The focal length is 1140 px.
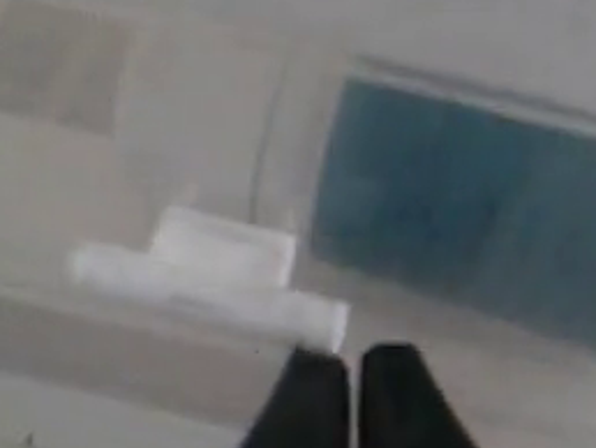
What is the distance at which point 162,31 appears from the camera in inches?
3.53

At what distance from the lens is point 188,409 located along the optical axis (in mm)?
148

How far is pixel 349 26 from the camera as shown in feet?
0.277

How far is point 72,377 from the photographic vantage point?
0.488 feet

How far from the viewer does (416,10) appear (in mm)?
82

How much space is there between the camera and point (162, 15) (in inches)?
3.47

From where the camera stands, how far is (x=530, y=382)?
0.461ft

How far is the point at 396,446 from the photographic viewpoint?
0.095 metres

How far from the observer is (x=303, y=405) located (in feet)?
0.337
